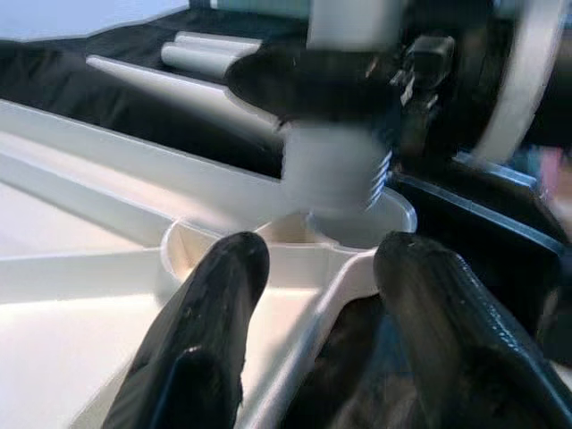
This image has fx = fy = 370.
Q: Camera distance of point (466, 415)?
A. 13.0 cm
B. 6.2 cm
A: B. 6.2 cm
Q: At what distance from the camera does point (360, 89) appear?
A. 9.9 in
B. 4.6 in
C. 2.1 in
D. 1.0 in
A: B. 4.6 in
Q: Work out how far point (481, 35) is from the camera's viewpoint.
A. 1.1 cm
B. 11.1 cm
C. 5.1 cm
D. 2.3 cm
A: B. 11.1 cm
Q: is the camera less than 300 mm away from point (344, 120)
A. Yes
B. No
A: A. Yes
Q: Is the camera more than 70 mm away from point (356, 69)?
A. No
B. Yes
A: B. Yes
